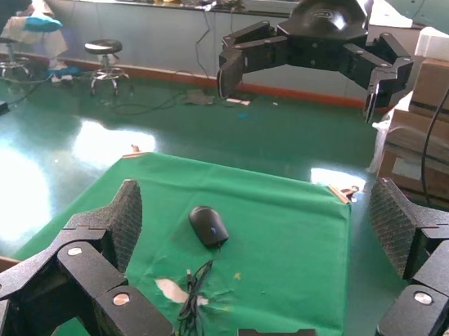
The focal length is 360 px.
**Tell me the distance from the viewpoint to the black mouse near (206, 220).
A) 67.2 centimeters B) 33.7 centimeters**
A

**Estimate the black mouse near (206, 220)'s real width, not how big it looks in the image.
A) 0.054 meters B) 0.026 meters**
A

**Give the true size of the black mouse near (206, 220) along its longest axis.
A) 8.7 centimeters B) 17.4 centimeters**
A

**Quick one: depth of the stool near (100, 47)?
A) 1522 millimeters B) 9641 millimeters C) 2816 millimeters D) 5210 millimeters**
C

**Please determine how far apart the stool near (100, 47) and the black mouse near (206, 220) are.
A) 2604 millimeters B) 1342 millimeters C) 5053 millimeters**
A

